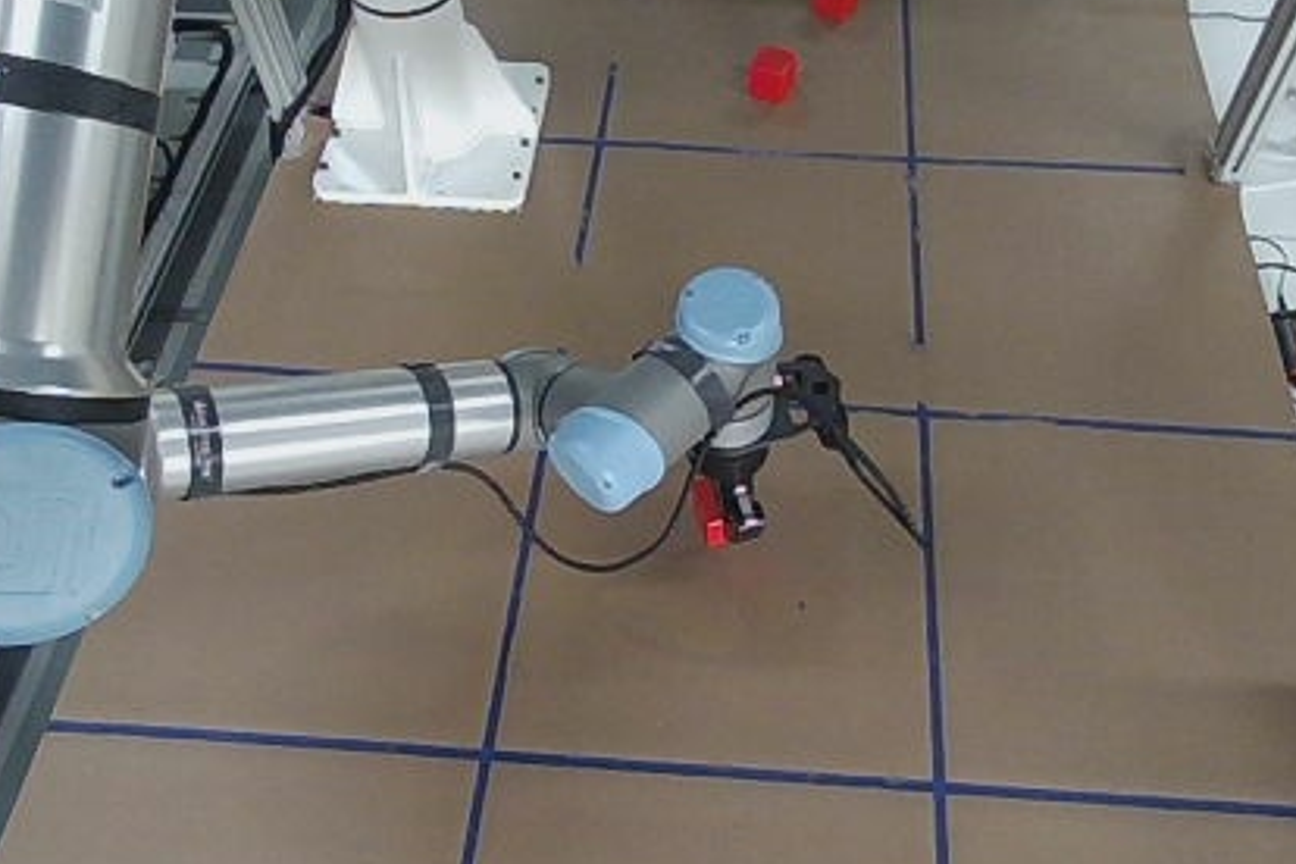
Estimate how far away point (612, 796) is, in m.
1.00
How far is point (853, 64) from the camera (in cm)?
157.5
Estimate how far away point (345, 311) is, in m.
1.32
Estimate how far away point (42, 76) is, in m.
0.55
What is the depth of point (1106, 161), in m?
1.46
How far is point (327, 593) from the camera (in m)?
1.12
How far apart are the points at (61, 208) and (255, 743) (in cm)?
61.2
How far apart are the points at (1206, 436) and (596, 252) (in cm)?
71.2
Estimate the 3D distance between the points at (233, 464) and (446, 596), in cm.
38.1
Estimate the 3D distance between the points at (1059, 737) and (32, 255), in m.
0.87
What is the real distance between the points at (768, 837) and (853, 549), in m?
0.30
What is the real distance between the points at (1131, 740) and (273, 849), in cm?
75.1
